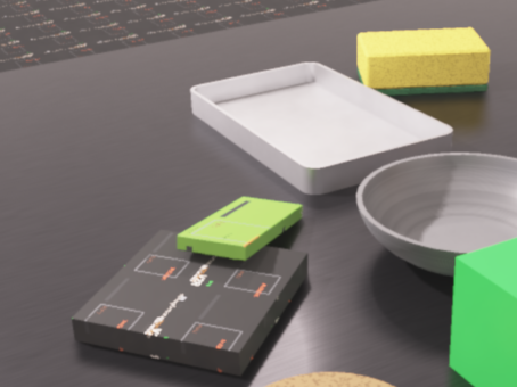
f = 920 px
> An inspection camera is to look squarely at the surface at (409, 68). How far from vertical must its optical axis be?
90°
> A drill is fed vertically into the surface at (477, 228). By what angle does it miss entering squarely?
0°
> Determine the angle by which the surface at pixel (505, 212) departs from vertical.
60°
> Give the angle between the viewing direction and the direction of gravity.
64°
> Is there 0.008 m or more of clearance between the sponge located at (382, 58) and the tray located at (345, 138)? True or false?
True
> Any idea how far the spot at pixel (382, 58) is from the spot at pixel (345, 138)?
0.106 m
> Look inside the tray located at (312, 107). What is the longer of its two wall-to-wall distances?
0.192 m
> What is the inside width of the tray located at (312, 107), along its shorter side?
0.117 m
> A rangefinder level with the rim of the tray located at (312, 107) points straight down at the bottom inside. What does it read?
0.017 m
